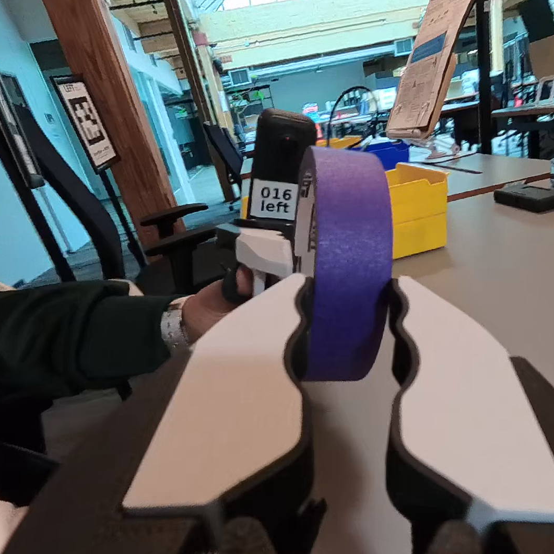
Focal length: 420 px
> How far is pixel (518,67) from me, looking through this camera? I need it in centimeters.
342.5 centimeters
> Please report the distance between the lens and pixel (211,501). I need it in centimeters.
6.5 centimeters
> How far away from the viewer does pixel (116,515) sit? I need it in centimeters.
6.6 centimeters
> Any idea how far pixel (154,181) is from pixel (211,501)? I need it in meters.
1.972 meters
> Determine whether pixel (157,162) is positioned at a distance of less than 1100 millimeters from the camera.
no
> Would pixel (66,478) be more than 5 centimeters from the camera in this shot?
yes
